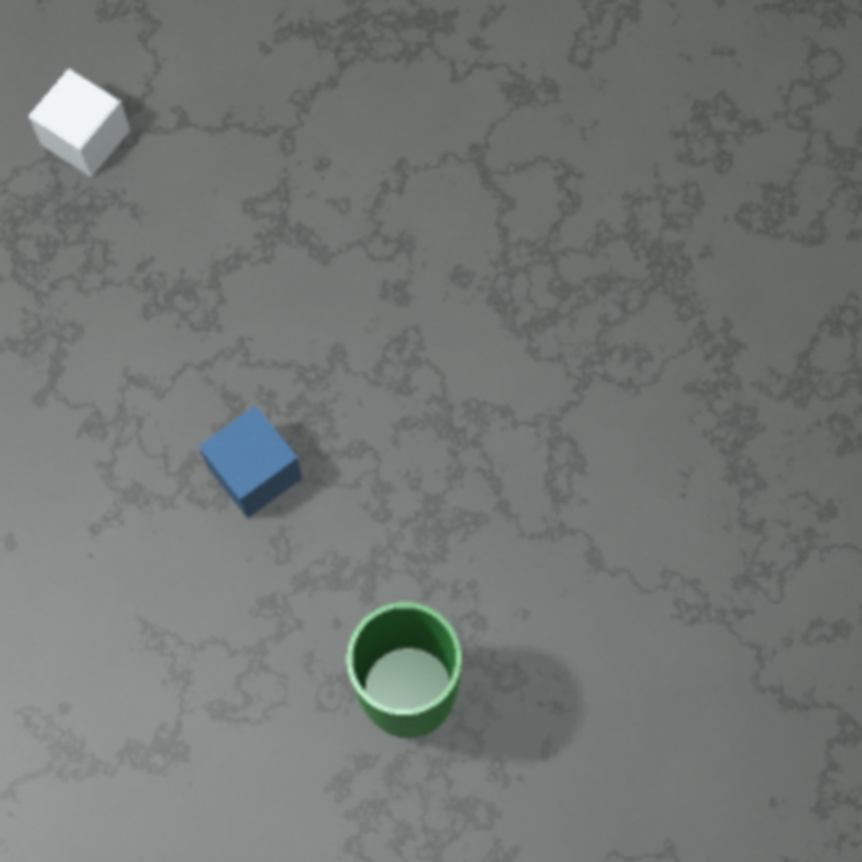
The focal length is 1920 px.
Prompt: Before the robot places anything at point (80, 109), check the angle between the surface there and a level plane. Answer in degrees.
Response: 0 degrees

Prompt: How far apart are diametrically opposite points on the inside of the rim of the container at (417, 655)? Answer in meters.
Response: 0.041 m

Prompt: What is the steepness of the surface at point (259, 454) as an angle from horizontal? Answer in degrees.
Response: 0 degrees

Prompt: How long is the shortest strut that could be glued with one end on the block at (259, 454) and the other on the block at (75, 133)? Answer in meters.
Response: 0.148 m

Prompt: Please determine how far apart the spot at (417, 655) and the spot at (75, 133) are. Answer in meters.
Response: 0.282 m

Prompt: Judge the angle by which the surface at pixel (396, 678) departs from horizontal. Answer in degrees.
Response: 0 degrees

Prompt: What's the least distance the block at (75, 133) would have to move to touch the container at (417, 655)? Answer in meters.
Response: 0.262 m

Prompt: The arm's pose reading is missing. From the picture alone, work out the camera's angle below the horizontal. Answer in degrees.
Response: 71 degrees

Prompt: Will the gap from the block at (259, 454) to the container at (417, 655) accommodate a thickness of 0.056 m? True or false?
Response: True

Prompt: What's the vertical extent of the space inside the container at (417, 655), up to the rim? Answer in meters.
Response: 0.065 m

